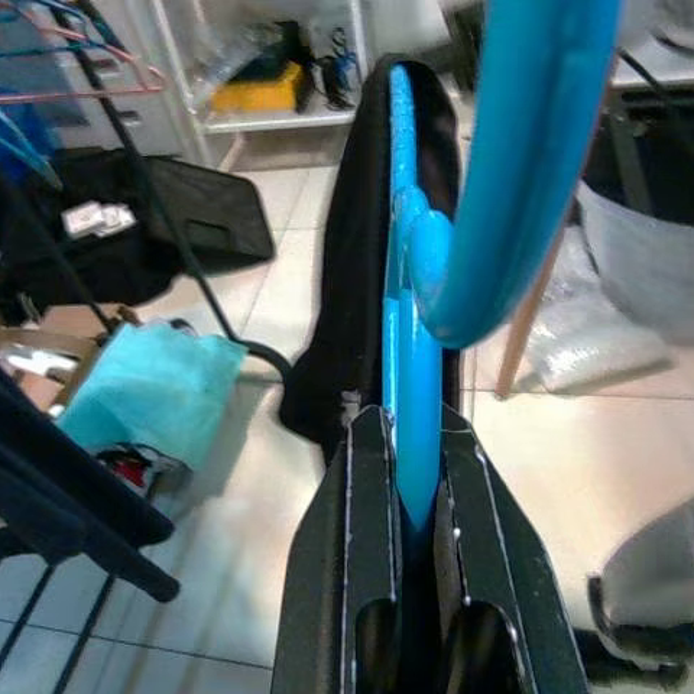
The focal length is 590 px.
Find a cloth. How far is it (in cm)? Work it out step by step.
Position in the image: (158, 379)
Edge pixels: (93, 370), (220, 418)
Apparent size = sqrt((220 - 93)^2 + (418 - 370)^2) = 136 px
Physical size: about 25.3 cm
Depth = focal length * physical size / apparent size = 590 * 25.3 / 136 = 109.8 cm
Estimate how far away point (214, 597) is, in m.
1.009
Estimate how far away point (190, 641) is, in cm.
96.7
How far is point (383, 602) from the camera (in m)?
0.064
